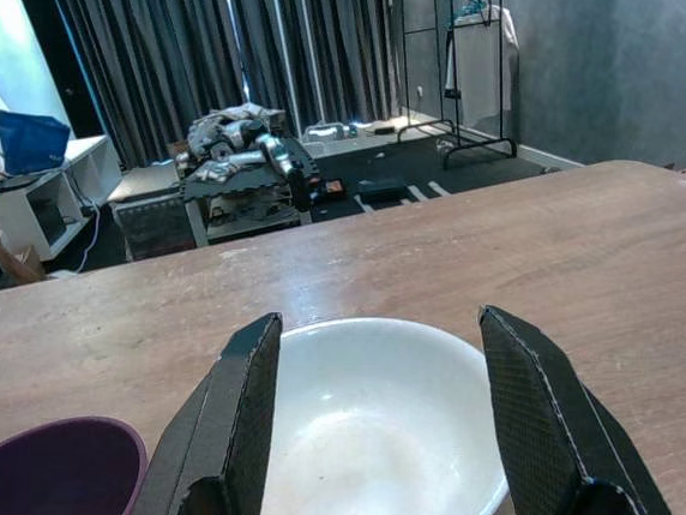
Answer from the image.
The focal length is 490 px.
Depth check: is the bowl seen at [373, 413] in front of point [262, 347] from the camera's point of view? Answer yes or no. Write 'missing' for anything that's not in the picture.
No.
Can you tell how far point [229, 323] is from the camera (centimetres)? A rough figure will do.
About 42 centimetres.
